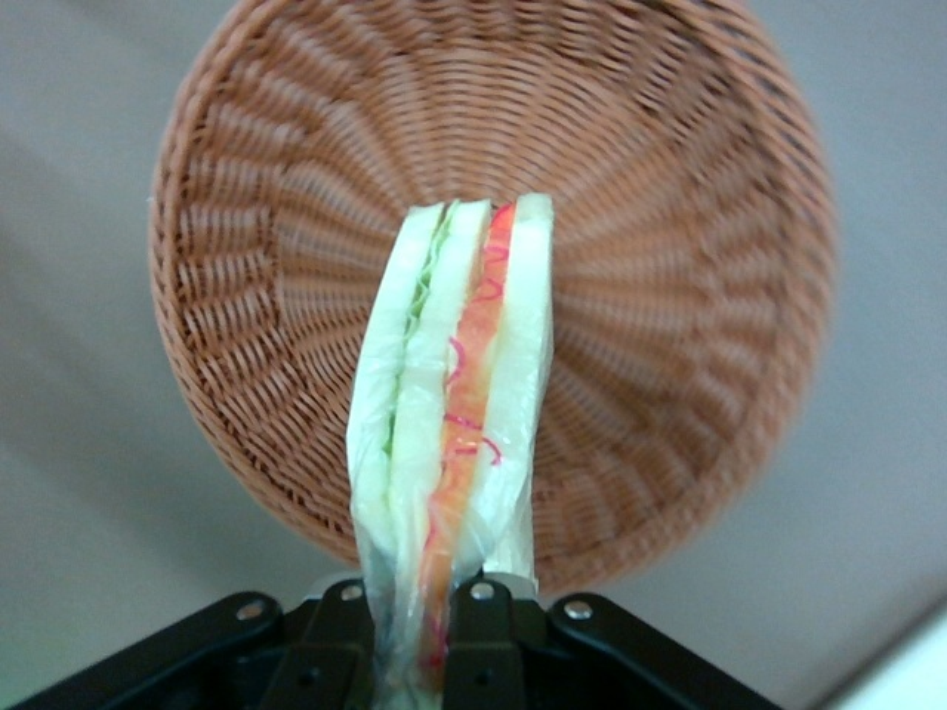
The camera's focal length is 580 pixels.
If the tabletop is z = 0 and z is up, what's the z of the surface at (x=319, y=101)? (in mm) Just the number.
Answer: 19
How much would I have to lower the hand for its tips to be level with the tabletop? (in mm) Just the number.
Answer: 150
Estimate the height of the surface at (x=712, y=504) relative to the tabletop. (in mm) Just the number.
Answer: 60
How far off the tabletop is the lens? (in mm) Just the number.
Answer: 292
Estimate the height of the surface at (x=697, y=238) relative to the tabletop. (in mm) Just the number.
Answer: 17
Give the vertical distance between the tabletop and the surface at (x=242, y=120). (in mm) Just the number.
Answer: 39
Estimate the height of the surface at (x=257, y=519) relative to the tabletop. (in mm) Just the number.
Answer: 0
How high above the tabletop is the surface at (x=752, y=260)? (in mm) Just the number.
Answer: 38
